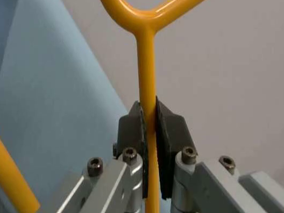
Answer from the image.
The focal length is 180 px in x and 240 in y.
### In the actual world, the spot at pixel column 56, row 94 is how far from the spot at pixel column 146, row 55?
~15.9 inches.

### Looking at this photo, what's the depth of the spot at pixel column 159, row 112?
~4.5 inches.

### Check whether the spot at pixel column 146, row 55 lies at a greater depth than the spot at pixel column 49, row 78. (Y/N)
N.

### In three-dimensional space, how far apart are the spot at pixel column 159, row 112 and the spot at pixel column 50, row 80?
~16.3 inches.

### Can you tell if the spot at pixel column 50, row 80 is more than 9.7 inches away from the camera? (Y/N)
Y.

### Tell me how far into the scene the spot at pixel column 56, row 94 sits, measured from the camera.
~17.5 inches.

